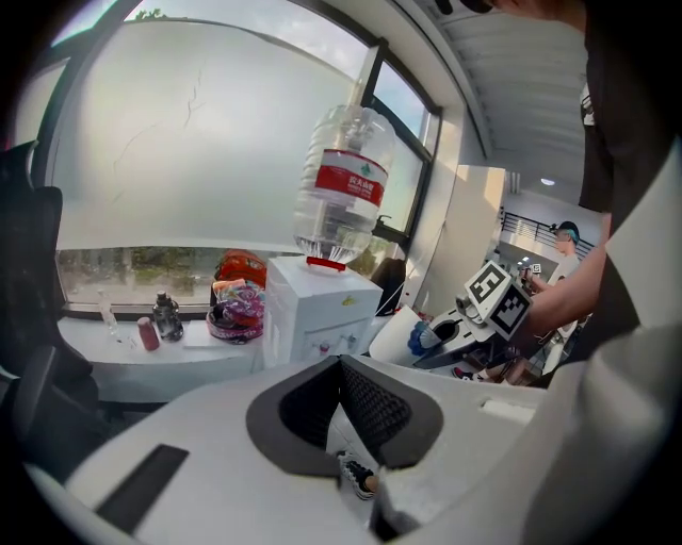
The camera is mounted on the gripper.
From where the picture was taken, the point at (364,330) is about 55.8cm away.
The distance between the camera and the point at (248,225) comes out to 75.6cm.
Measured from the camera, the point at (439,361) is 20.0cm away.
The distance between the camera and the point at (402,362) comes out to 21.0cm.
